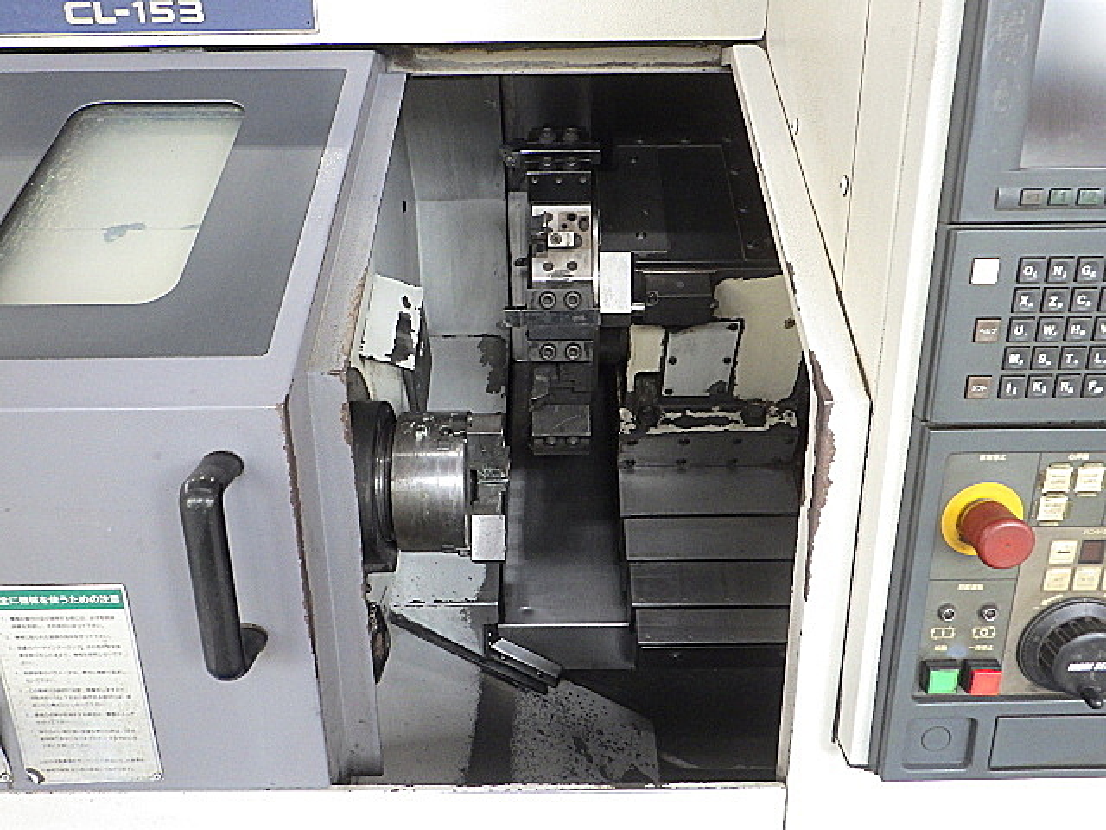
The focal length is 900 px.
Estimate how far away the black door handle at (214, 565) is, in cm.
67.9
